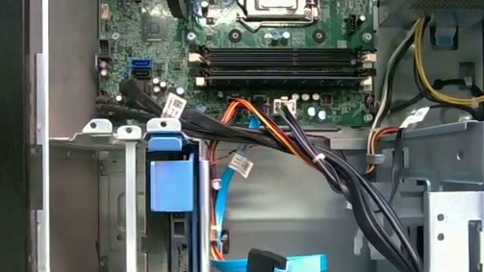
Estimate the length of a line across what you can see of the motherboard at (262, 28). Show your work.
Real span ≈ 24.5 cm
Edge pixels: (99, 28), (373, 28)
Span in pixels = 373 - 99 = 274 px
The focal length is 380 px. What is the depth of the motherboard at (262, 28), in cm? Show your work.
Depth = focal length · real span / span in pixels = 380 · 24.5 / 274 = 34.0 cm
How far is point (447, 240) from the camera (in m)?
0.20
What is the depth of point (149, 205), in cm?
20.1
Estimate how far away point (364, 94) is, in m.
0.34
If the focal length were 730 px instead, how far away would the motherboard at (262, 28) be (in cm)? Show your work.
Depth = focal length · real span / span in pixels = 730 · 24.5 / 274 = 65.3 cm
